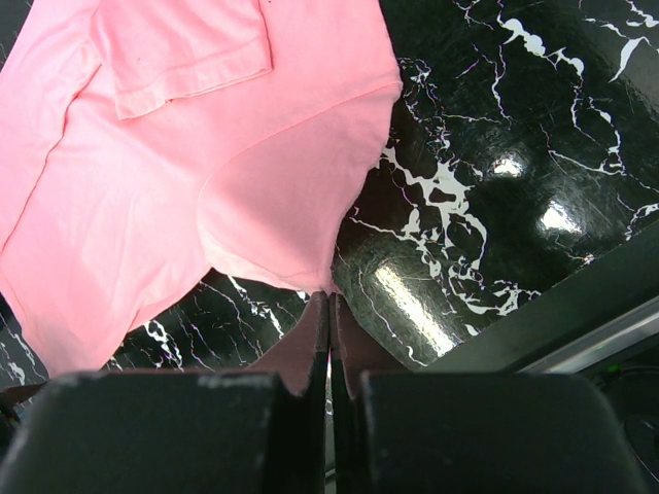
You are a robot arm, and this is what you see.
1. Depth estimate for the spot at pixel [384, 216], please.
The spot at pixel [384, 216] sits about 11.4 in away.
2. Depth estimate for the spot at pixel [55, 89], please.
The spot at pixel [55, 89] sits about 15.8 in away.
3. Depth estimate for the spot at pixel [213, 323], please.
The spot at pixel [213, 323] sits about 15.2 in away.
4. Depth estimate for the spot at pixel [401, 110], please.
The spot at pixel [401, 110] sits about 10.6 in away.
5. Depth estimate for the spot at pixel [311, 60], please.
The spot at pixel [311, 60] sits about 11.2 in away.
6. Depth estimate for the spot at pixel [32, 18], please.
The spot at pixel [32, 18] sits about 15.7 in away.
